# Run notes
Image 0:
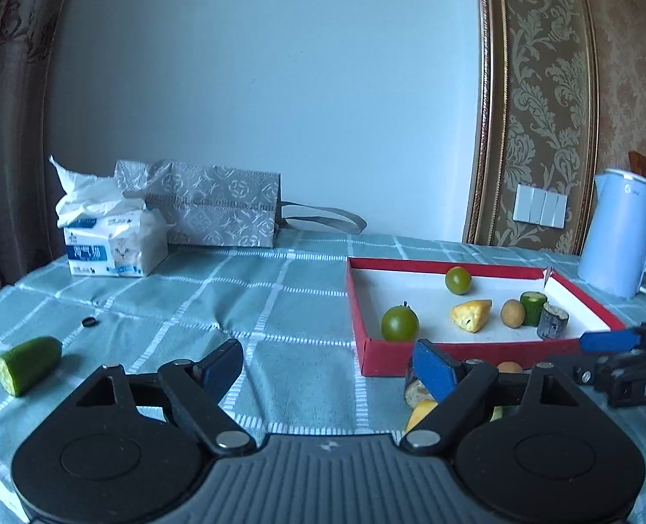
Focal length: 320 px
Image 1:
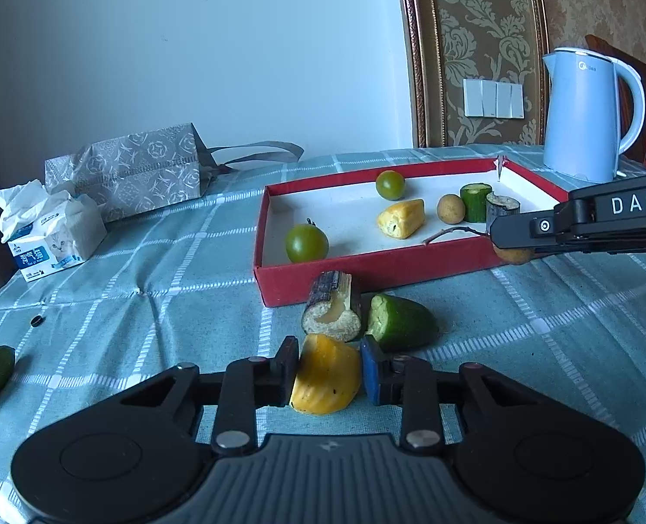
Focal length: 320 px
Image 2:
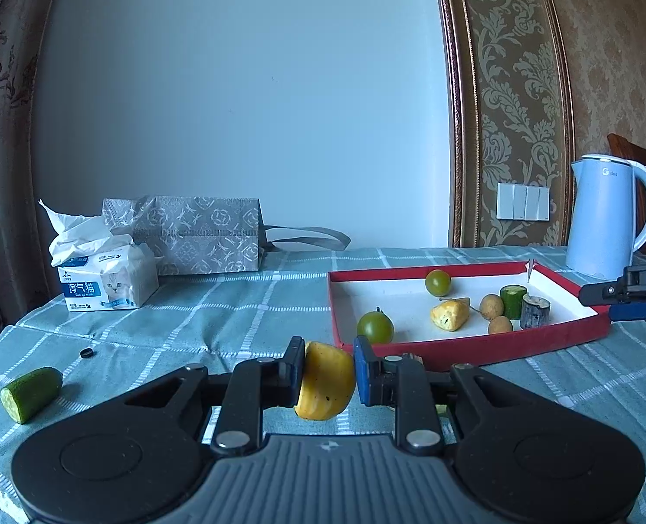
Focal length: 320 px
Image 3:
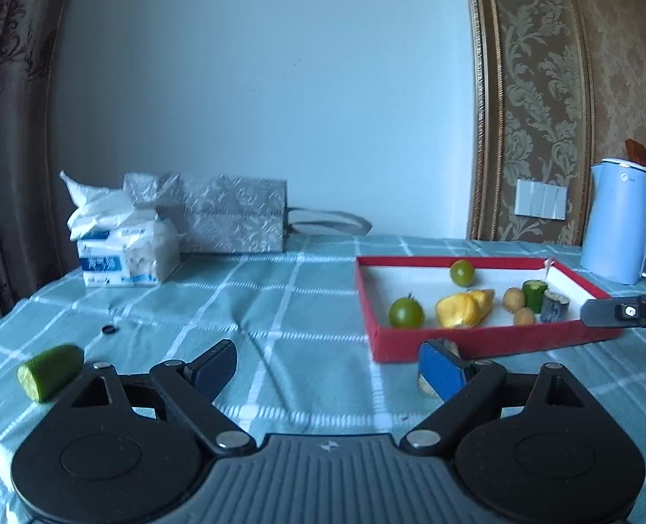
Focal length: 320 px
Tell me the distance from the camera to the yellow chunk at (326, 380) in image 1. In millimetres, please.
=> 128 mm.
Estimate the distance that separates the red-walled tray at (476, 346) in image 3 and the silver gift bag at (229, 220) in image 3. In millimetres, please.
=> It's about 403 mm.
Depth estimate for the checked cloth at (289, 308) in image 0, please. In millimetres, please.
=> It's roughly 334 mm from the lens.
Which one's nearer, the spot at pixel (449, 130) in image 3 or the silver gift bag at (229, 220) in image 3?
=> the silver gift bag at (229, 220) in image 3
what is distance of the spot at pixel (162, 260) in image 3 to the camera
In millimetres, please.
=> About 397 mm from the camera.
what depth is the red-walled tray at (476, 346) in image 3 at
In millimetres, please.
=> The depth is 241 mm.
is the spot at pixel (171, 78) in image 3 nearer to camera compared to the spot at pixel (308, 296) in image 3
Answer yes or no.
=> no
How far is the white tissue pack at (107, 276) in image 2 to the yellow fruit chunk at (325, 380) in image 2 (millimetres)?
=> Straight line: 366 mm.
